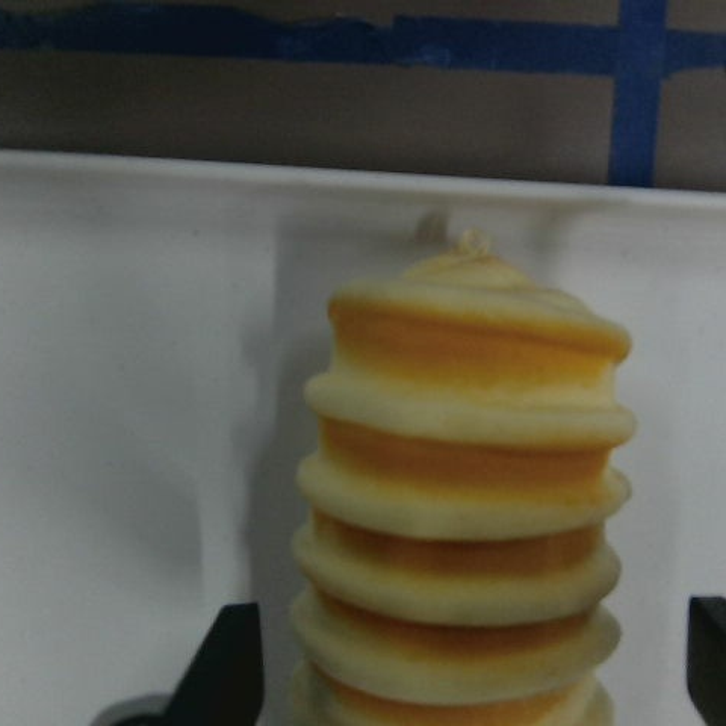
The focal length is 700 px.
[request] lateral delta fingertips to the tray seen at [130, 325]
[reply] Left: 7.5 cm.
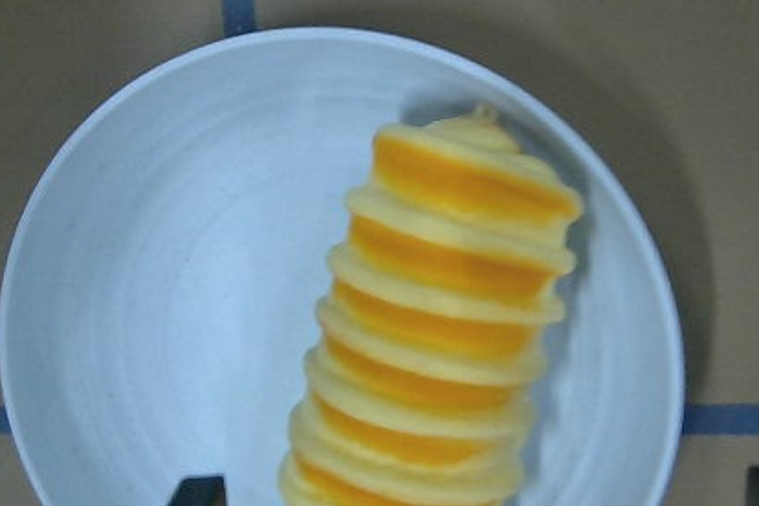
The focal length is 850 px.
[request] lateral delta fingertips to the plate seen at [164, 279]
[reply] Left: 9.4 cm.
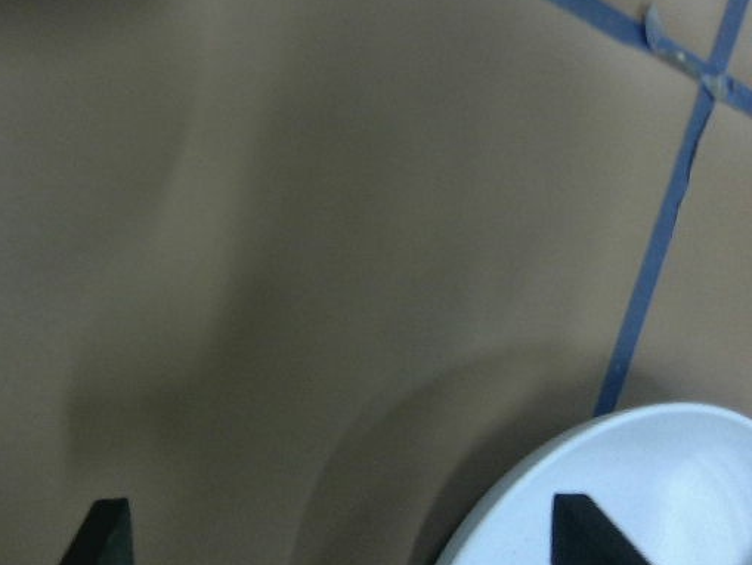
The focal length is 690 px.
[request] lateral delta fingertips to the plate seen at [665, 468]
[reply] Right: 13.4 cm.
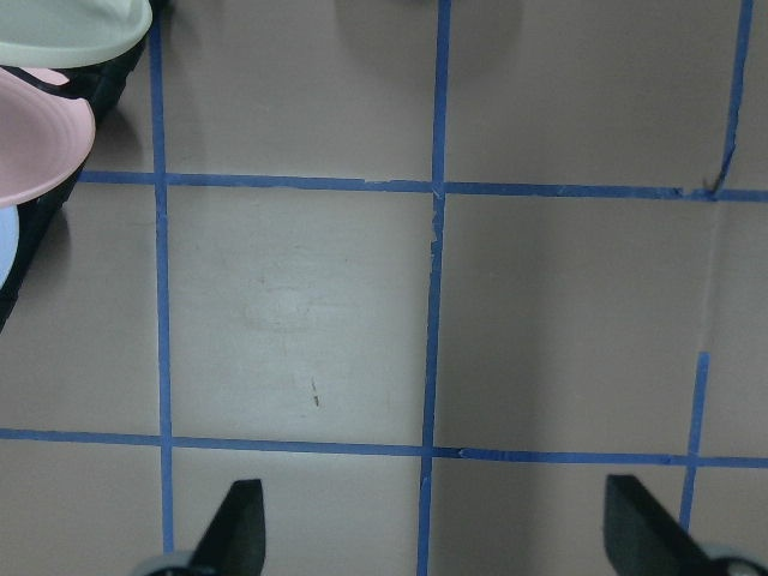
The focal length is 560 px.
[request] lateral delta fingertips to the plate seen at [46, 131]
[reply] Left: 28.3 cm.
